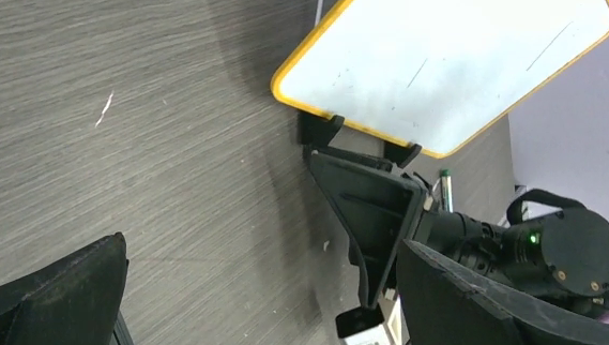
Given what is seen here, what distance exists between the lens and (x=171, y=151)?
30.2cm

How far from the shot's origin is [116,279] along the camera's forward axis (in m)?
0.13

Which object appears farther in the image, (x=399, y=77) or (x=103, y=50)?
(x=399, y=77)

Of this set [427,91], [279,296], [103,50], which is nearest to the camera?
[103,50]

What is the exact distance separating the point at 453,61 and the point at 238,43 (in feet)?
0.59

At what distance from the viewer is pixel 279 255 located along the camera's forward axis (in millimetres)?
386

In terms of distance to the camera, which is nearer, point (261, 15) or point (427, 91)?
point (261, 15)

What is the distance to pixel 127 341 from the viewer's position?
26.6 cm

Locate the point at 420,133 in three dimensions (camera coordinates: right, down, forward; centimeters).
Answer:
(11.6, -3.9, 48.1)

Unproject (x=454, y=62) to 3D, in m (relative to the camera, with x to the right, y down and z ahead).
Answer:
(0.124, -0.091, 0.401)

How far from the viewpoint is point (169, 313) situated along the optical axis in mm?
304

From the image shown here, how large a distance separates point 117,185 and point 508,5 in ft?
1.04

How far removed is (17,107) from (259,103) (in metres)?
0.18

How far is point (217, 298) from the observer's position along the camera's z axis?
0.34 m

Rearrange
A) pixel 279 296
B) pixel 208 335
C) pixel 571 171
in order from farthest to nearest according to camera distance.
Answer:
1. pixel 571 171
2. pixel 279 296
3. pixel 208 335

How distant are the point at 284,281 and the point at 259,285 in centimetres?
2.9

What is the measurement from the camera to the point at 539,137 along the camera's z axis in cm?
83.0

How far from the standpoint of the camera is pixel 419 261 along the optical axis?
12.9cm

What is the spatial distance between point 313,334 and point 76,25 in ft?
1.05

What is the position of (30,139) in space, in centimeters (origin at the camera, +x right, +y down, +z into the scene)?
(-14.6, -1.7, 23.5)

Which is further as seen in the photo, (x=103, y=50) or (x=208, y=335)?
(x=208, y=335)

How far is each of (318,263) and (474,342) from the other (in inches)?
13.26

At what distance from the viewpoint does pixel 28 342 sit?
3.31 inches
